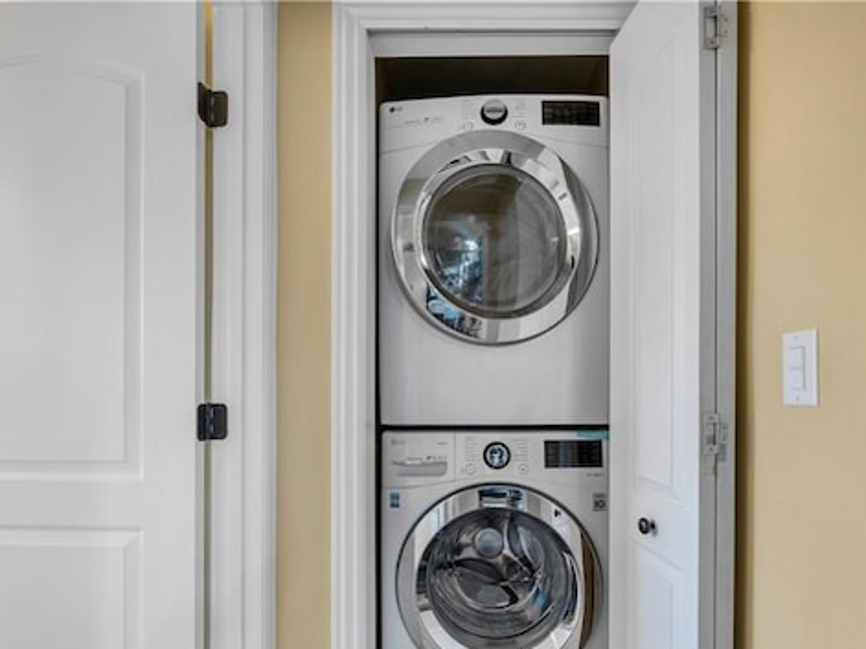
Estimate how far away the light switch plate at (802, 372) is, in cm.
87.0
